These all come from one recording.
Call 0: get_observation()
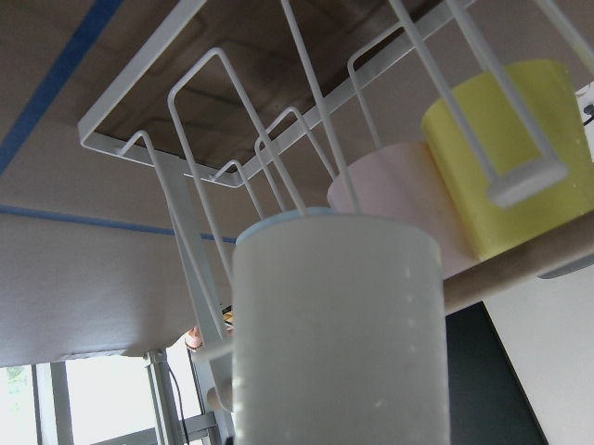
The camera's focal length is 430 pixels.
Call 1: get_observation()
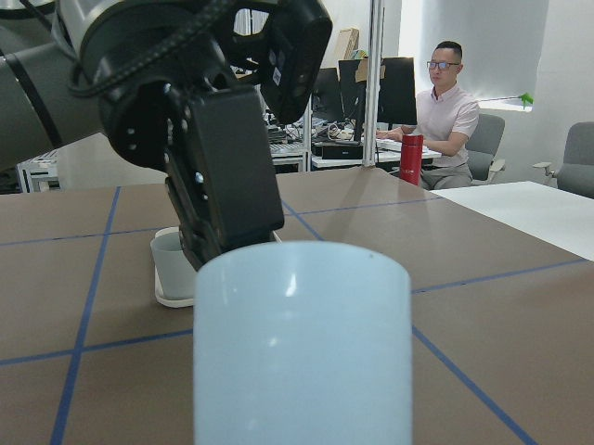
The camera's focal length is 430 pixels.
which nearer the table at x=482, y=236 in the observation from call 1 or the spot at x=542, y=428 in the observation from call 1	The spot at x=542, y=428 in the observation from call 1.
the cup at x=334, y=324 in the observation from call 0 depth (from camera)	100 millimeters.
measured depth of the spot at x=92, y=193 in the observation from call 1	1155 millimeters.
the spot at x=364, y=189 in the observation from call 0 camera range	235 millimeters.
